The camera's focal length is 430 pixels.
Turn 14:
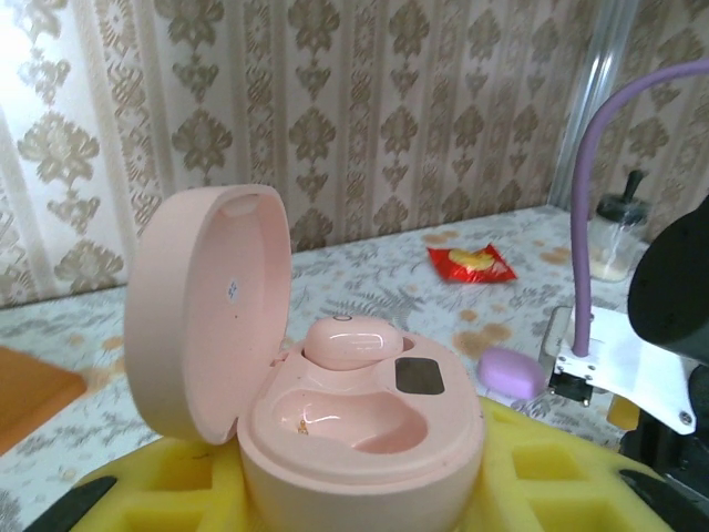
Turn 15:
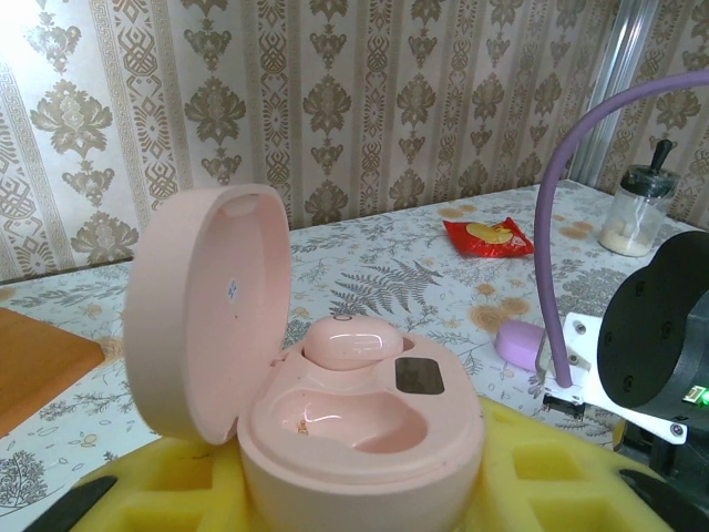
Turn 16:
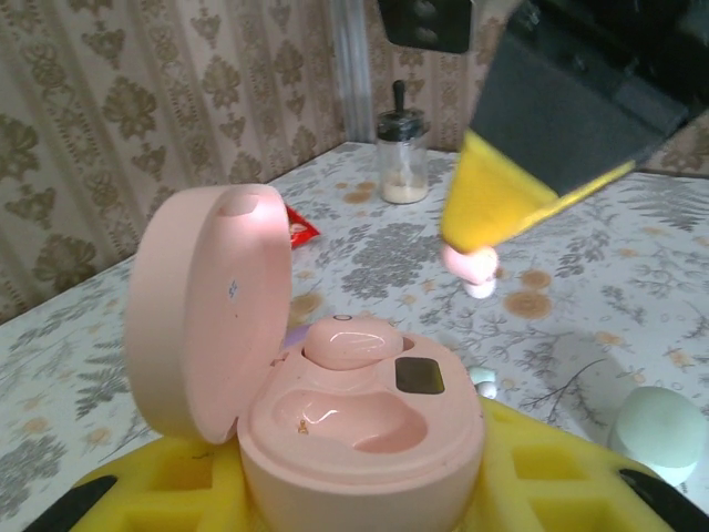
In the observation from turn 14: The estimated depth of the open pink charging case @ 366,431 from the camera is 0.068m.
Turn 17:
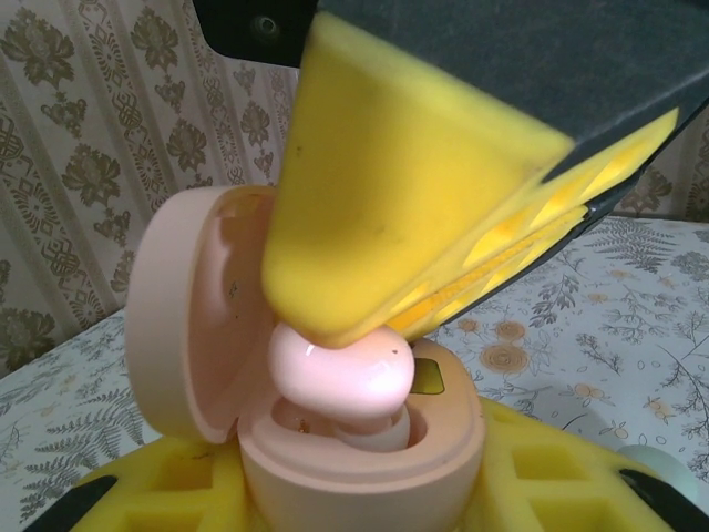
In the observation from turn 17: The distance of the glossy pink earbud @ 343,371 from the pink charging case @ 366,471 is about 0.012m.
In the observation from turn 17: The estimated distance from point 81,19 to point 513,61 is 0.590m.
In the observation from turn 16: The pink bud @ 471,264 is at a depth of 0.153m.
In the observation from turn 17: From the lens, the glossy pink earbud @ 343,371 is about 0.055m away.
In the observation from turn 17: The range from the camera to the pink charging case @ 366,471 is 0.053m.
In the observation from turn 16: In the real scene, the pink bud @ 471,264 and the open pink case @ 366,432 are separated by 0.099m, point to point.
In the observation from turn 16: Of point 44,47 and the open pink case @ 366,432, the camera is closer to the open pink case @ 366,432.
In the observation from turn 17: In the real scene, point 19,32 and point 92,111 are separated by 0.091m, point to point.
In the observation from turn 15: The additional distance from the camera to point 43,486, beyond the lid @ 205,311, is 0.203m.
